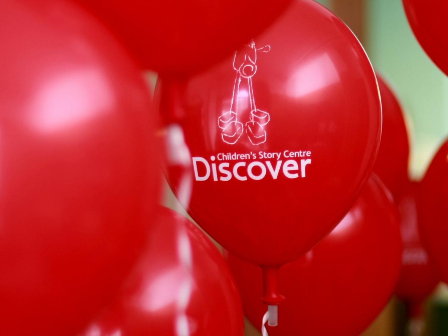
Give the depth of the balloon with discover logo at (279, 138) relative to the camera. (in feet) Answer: 4.1
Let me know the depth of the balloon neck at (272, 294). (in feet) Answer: 4.3
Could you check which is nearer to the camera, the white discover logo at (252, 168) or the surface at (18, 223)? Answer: surface at (18, 223)
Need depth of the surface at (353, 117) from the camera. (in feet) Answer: 4.2
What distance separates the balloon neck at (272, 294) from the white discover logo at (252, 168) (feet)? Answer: 0.5
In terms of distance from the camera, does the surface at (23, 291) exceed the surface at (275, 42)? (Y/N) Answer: N
